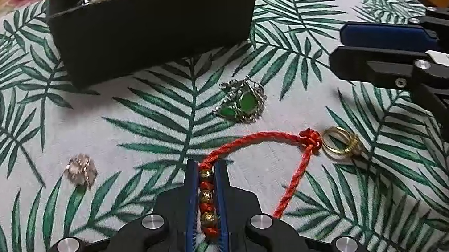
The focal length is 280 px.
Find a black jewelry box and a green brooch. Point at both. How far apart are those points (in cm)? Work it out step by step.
Black jewelry box: at (106, 39), depth ≈ 14.5 cm
Green brooch: at (242, 103), depth ≈ 15.4 cm
Gap across the image ≈ 8.5 cm
Depth gap = 15.4 - 14.5 = 0.9 cm
Total distance = √(gap across the image² + depth gap²) = √(8.5² + 0.9²) = 8.5 cm
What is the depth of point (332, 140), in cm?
14.6
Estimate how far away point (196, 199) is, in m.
0.096
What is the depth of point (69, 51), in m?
0.138
